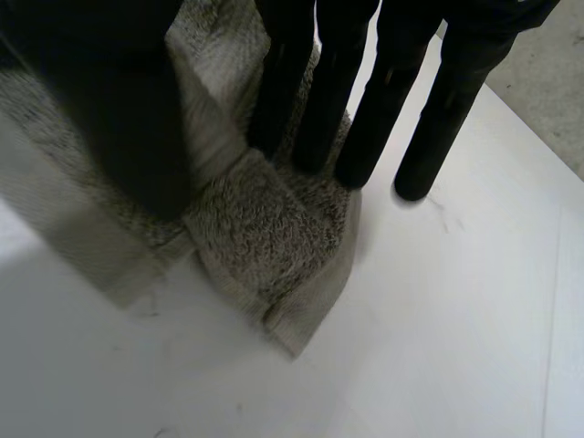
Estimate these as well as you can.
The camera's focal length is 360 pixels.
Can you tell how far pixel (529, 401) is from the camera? 183 mm
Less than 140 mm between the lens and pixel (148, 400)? yes
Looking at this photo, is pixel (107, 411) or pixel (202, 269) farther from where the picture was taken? pixel (202, 269)
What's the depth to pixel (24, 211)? 110 mm
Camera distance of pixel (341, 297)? 158 mm
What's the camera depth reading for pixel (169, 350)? 112 mm
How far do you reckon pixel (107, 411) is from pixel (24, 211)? 65 mm
